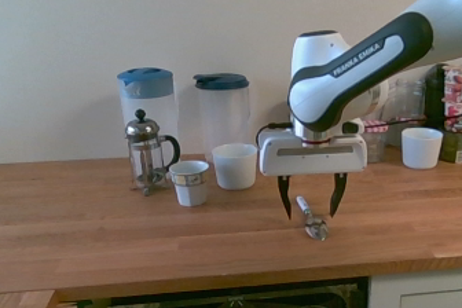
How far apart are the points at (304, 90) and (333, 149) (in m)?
0.215
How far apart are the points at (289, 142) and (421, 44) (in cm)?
34.7
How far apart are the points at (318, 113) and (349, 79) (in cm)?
7.3
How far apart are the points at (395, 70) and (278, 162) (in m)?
0.333
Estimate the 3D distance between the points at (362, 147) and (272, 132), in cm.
16.5
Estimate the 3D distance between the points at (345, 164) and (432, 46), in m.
0.353
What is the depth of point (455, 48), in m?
0.709
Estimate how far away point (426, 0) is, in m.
0.702
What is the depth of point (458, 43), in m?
0.702
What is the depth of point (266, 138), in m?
0.984
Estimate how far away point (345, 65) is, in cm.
76.3
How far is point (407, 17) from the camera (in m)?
0.701
